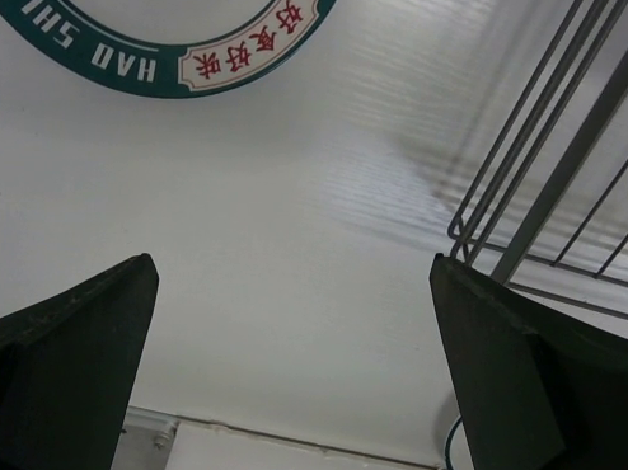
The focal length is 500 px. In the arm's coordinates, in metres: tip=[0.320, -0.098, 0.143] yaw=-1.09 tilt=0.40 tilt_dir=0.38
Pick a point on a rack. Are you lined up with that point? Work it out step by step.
Rack: pixel (598, 252)
Going straight down, the gripper lands at: (288, 121)
Offset right in the image ≈ 0.193 m
Offset up in the image ≈ -0.088 m
Image right, in the arm's axes = (cos(yaw), sin(yaw)) = (cos(-1.09), sin(-1.09)) = (0.462, -0.887)
Image up, in the arm's axes = (-sin(yaw), cos(yaw)) = (0.887, 0.462)
Move = offset right * image right + offset up * image up = 0.193 * (0.462, -0.887) + (-0.088) * (0.887, 0.462) = (0.011, -0.212) m
Goal = tip + move = (0.320, -0.098) + (0.011, -0.212) = (0.331, -0.310) m
Length of the move = sqrt(0.011^2 + (-0.212)^2) = 0.212 m
Lined up (within 0.02 m)? 0.212 >= 0.02, so no
